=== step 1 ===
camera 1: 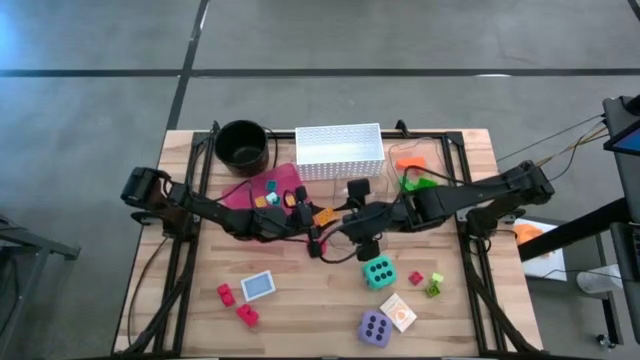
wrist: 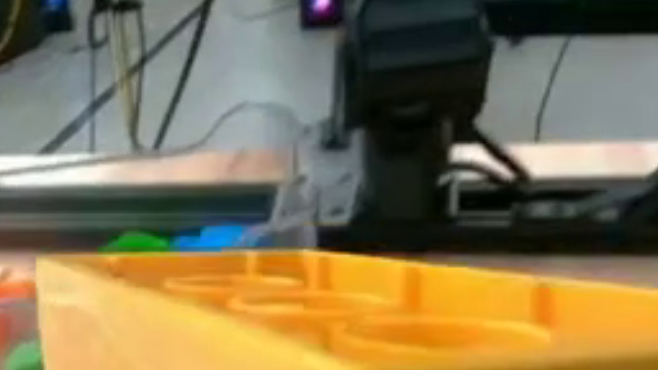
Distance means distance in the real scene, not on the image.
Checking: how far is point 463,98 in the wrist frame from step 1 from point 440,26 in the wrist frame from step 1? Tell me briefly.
4.7 centimetres or so.
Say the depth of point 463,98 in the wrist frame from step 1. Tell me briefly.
About 50.7 centimetres.
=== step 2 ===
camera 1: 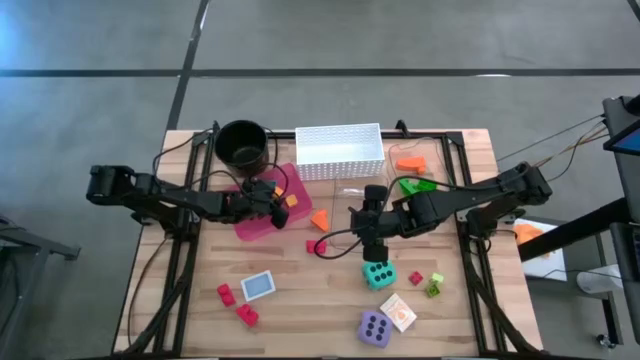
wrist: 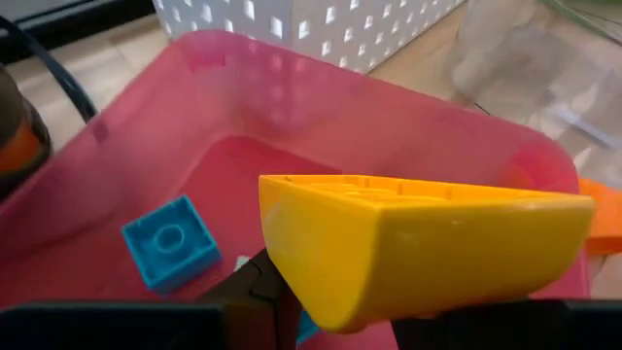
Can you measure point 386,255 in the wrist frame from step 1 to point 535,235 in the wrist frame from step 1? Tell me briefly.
The distance is about 8.9 centimetres.
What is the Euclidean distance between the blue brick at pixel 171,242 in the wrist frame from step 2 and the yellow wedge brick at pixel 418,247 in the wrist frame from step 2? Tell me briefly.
About 13.7 centimetres apart.
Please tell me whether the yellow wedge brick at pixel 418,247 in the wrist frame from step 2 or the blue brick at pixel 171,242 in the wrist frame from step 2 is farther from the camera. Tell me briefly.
The blue brick sits farther back.
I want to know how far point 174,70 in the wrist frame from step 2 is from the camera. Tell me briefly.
Somewhere near 15.4 centimetres.
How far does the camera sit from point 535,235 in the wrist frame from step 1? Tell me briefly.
Estimated at 53.0 centimetres.
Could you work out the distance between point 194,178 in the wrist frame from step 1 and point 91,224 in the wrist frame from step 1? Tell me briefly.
Somewhere around 9.9 centimetres.
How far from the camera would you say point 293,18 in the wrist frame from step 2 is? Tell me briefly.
14.4 centimetres or so.
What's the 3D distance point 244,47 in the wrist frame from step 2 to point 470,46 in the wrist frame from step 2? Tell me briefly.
Around 22.3 centimetres.
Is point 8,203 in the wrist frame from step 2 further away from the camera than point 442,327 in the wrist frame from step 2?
Yes
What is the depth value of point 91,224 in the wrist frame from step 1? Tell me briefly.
That's 57.5 centimetres.
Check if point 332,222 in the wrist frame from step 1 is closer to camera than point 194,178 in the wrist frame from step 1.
Yes
